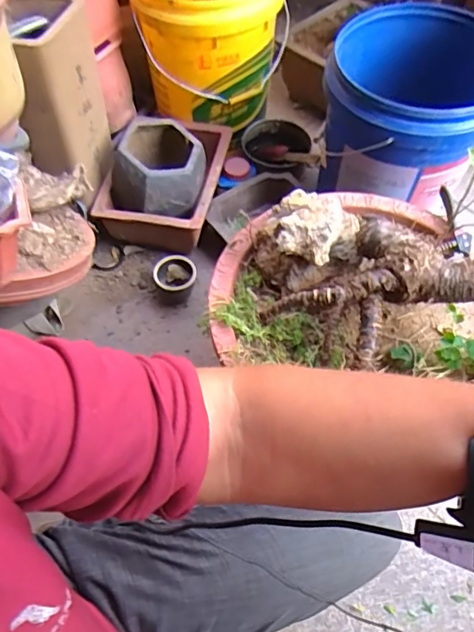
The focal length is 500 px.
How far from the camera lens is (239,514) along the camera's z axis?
502 millimetres

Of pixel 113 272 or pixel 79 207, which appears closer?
pixel 79 207

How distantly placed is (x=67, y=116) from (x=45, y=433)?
87.9 cm

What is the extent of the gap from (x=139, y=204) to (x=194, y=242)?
137 millimetres

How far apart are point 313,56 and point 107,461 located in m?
1.27

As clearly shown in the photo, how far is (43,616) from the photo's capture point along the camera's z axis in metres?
0.23

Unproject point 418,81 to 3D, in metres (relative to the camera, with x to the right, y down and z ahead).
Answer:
(0.364, -0.466, 1.088)

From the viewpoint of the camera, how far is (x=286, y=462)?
0.29 metres

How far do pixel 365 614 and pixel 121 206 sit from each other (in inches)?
34.85

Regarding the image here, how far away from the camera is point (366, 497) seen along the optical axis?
0.29 metres

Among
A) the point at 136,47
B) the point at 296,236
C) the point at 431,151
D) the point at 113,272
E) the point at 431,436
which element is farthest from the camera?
the point at 136,47

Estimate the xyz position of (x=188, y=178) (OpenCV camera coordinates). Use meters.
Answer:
(-0.095, -0.262, 1.009)

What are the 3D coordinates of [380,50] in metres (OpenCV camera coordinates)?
(0.266, -0.489, 1.012)

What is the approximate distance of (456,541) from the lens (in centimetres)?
26.8

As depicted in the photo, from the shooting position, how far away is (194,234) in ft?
3.54

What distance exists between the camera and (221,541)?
0.48 m

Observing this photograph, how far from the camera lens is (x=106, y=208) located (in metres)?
1.07

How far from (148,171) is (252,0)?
36.6 centimetres

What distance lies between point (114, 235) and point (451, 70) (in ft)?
2.47

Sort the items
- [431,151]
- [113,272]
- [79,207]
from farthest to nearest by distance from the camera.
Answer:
[113,272] > [79,207] > [431,151]

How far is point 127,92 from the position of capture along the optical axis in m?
1.18

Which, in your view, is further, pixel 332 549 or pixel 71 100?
pixel 71 100
